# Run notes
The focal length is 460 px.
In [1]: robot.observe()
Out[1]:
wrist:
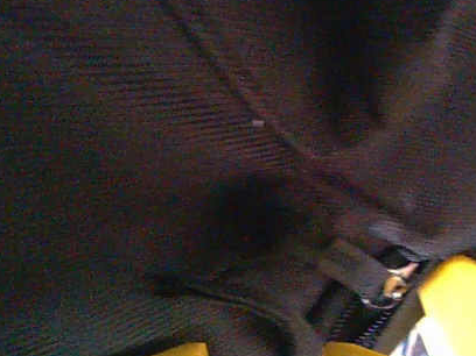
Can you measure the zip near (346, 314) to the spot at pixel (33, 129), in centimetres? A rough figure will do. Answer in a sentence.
distance from the zip near (346, 314) to the spot at pixel (33, 129) is roughly 7 centimetres
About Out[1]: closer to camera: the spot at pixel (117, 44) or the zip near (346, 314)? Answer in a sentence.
Weighing the spot at pixel (117, 44) against the zip near (346, 314) for camera distance, the nearer is the spot at pixel (117, 44).
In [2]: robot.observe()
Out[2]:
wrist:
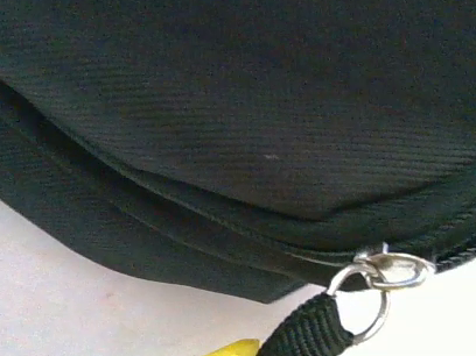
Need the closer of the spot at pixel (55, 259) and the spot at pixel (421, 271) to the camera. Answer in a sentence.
Of the spot at pixel (55, 259) and the spot at pixel (421, 271), the lower depth value goes to the spot at pixel (421, 271).
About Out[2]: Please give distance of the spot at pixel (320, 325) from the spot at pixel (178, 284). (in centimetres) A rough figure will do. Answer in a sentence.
distance from the spot at pixel (320, 325) to the spot at pixel (178, 284) is roughly 7 centimetres
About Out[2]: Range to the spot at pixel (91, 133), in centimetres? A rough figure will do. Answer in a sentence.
The spot at pixel (91, 133) appears at a camera distance of 10 centimetres.
